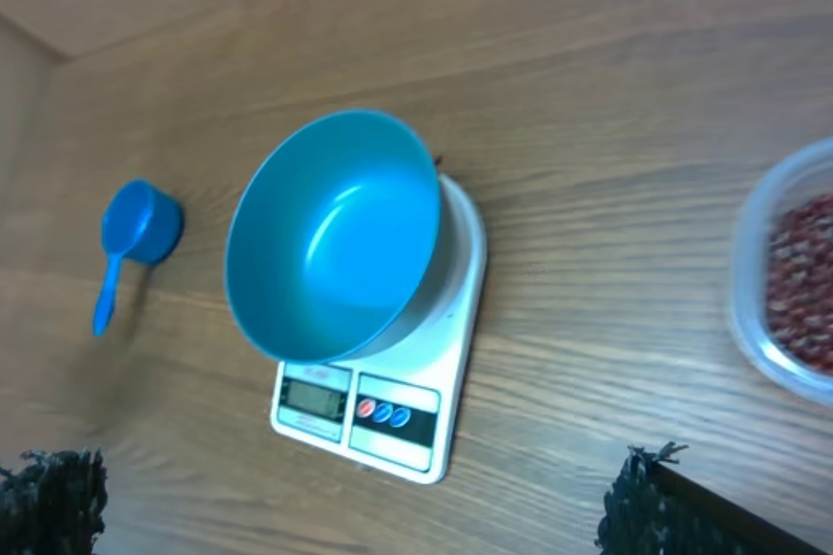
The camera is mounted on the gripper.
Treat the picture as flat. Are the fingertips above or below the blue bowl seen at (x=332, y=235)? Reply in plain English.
The fingertips appear below the blue bowl seen at (x=332, y=235) in the picture.
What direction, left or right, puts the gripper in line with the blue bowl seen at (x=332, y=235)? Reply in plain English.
Left!
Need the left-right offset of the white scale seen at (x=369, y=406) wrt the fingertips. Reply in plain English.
Roughly 0.3 cm to the right.
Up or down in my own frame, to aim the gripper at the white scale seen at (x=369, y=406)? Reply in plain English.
You'd move down.
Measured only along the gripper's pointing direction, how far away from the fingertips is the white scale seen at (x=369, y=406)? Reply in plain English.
23.2 cm from the fingertips.
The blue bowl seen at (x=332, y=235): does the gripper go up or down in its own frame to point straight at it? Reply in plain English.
It's down.
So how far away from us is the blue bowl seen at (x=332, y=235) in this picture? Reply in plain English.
It's roughly 40.4 cm from the lens.
